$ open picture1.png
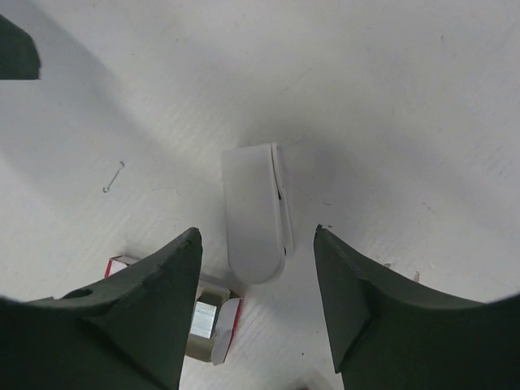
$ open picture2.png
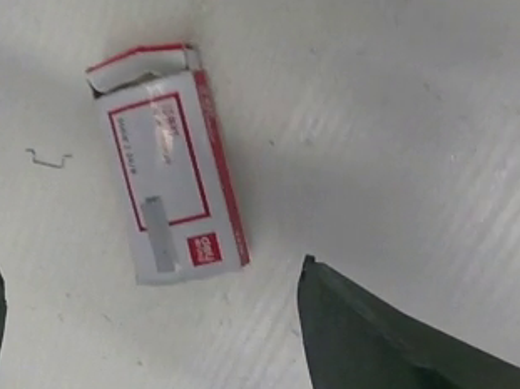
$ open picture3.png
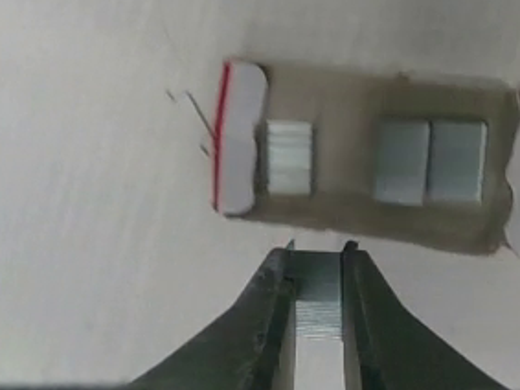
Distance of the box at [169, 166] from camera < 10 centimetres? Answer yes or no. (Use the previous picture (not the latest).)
no
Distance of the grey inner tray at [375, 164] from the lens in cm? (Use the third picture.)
16.9 centimetres from the camera.
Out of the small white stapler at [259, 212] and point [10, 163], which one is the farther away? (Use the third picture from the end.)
It's point [10, 163].
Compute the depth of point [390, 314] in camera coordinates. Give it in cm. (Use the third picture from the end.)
6.4 centimetres, roughly.
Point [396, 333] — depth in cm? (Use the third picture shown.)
9.6 centimetres or so.
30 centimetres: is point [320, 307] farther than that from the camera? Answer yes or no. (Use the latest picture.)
no
